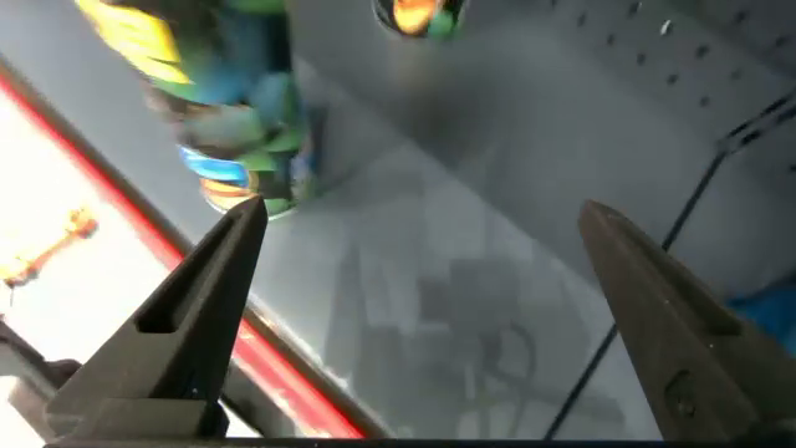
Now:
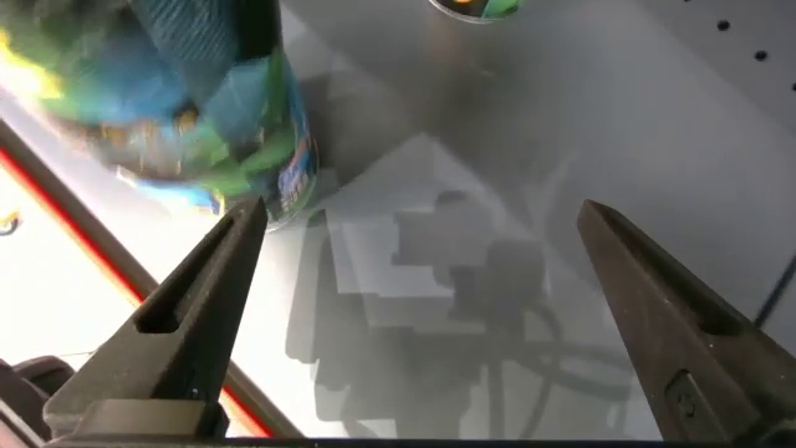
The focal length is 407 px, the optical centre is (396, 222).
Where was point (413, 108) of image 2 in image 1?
[394, 124]
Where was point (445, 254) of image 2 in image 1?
[424, 231]
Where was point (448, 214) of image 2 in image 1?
[425, 201]
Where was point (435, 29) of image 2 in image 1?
[409, 65]
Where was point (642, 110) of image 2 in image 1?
[581, 116]
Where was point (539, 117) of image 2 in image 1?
[495, 125]
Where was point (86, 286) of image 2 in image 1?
[143, 266]
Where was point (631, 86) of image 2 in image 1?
[571, 98]
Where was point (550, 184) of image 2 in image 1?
[507, 175]
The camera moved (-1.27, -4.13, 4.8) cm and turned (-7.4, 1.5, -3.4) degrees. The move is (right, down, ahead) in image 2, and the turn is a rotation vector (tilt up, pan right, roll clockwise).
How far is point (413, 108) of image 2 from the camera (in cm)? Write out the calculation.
Same point in image 1: (394, 124)
Lens distortion: small
Without the rotation = (394, 124) rotated by (7.4, -1.5, 3.4) degrees = (391, 66)
Disparity in y = 66 − 108 = -42 px
Pixels from centre = 66 − 222 = -156 px
Depth = (focal length × move down − pixels from centre × move ahead) / disparity = (407 × (-4.13) − (-156) × 4.8) / (-42) = (-1680.91 − (-748.8)) / (-42) = -932.11 / (-42) = 22.2 cm
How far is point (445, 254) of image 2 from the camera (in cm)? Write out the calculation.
Same point in image 1: (424, 231)
Lens distortion: small
Without the rotation = (424, 231) rotated by (7.4, -1.5, 3.4) degrees = (414, 180)
Disparity in y = 180 − 254 = -74 px
Pixels from centre = 180 − 222 = -42 px
Depth = (focal length × move down − pixels from centre × move ahead) / disparity = (407 × (-4.13) − (-42) × 4.8) / (-74) = (-1680.91 − (-201.6)) / (-74) = -1479.31 / (-74) = 20.0 cm
